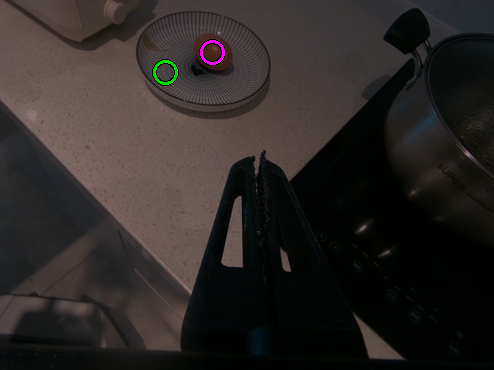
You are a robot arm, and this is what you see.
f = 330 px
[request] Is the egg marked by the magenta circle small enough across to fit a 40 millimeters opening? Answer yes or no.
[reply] No
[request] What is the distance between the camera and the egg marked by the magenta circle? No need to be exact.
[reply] ~437 millimeters
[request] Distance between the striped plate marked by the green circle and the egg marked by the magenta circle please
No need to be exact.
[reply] ~69 millimeters
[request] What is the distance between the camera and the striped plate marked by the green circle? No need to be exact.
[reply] ~449 millimeters
